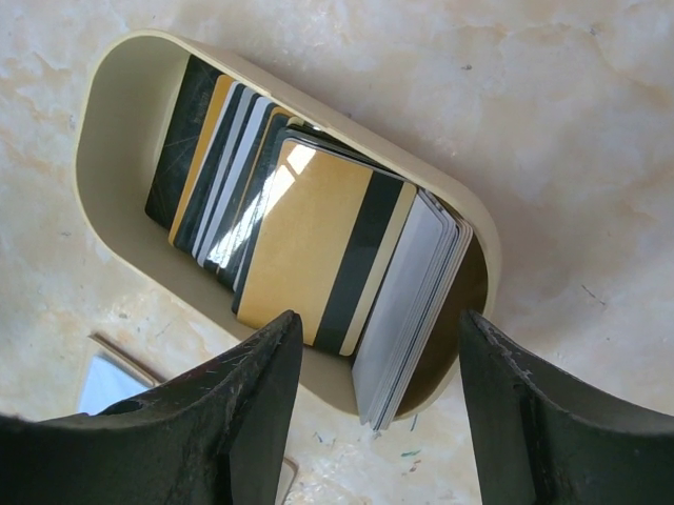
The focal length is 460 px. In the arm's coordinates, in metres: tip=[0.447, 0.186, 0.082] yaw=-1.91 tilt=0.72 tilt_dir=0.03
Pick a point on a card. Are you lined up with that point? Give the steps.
Card: pixel (200, 74)
Going straight down, the gripper lands at: (395, 302)
Error right in the image ≈ -0.099 m
Error up in the image ≈ 0.088 m
Image right, in the arm's axes = (cos(yaw), sin(yaw)) = (cos(-1.91), sin(-1.91)) = (-0.333, -0.943)
Image up, in the arm's axes = (-sin(yaw), cos(yaw)) = (0.943, -0.333)
Move = error right × image right + error up × image up = -0.099 × (-0.333, -0.943) + 0.088 × (0.943, -0.333) = (0.116, 0.064) m
New position = tip + move = (0.447, 0.186) + (0.116, 0.064) = (0.563, 0.250) m
Length of the move = √(0.116² + 0.064²) = 0.132 m
Lined up (within 0.02 m)? 0.132 ≥ 0.02, so no
